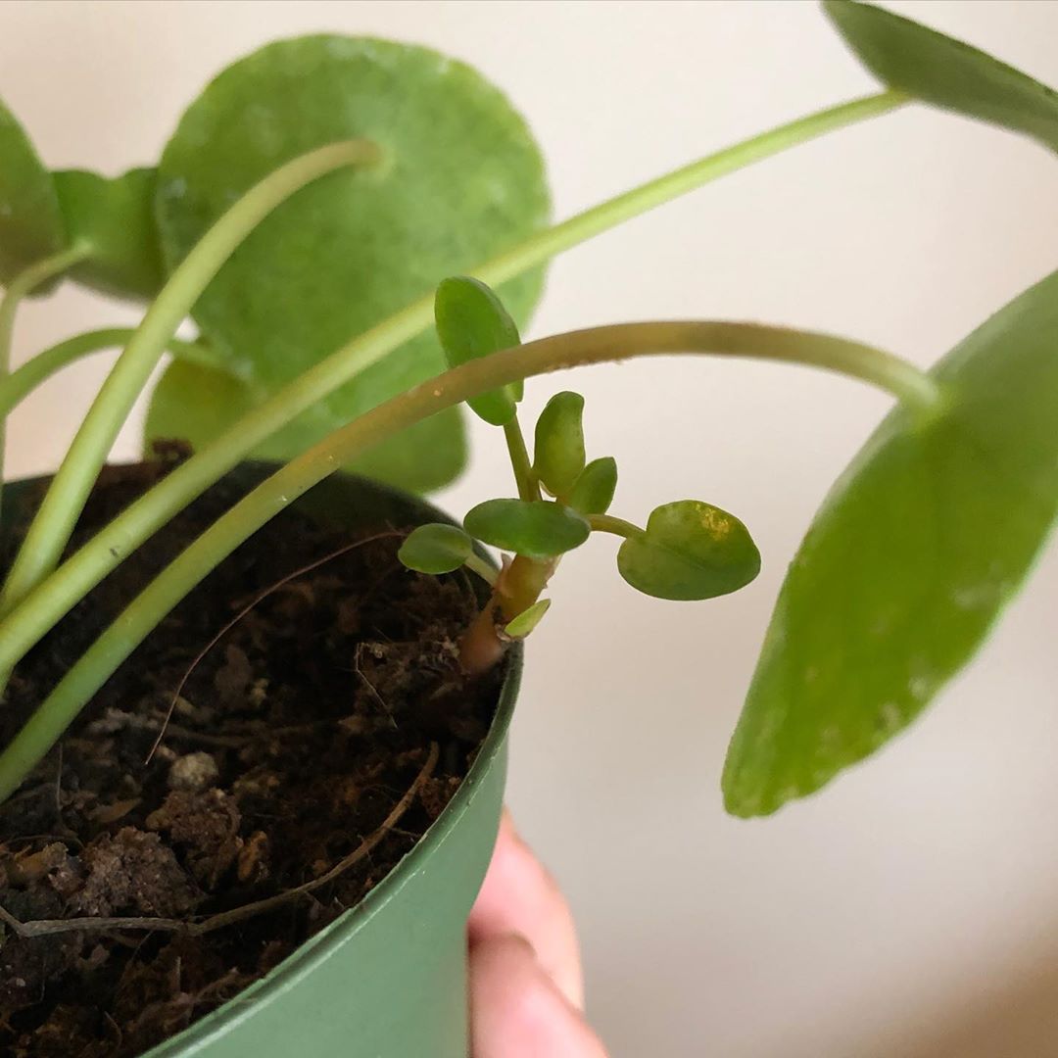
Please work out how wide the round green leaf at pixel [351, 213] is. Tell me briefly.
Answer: Something like 6.7 centimeters.
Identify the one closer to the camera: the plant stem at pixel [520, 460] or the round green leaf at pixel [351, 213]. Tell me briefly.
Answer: The plant stem is the nearer one.
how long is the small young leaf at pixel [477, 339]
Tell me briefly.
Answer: Looks like 2.0 centimeters.
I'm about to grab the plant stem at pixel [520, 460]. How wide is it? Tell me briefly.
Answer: Looks like 0.2 centimeters.
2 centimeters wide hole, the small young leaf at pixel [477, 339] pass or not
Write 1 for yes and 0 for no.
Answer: 1
